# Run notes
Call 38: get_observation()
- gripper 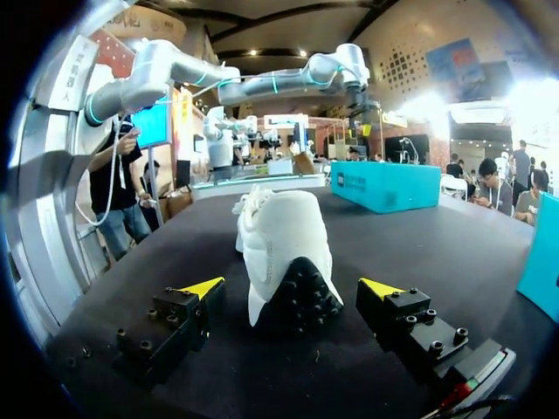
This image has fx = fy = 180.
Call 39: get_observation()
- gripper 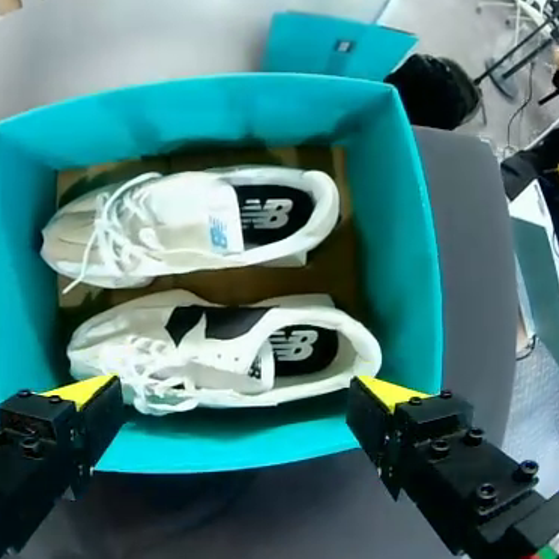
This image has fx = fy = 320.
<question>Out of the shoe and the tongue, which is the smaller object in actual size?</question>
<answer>tongue</answer>
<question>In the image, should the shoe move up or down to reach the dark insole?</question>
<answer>up</answer>
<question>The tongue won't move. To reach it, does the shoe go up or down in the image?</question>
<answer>up</answer>
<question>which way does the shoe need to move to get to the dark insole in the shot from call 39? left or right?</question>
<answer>right</answer>
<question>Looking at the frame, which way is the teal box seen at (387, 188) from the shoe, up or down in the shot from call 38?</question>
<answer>up</answer>
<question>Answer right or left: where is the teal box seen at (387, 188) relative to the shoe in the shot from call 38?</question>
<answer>right</answer>
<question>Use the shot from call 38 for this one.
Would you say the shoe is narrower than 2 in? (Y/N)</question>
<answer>N.</answer>
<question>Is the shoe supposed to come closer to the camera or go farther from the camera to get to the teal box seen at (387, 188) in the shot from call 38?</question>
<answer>farther</answer>
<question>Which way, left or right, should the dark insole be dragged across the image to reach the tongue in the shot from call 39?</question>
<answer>left</answer>
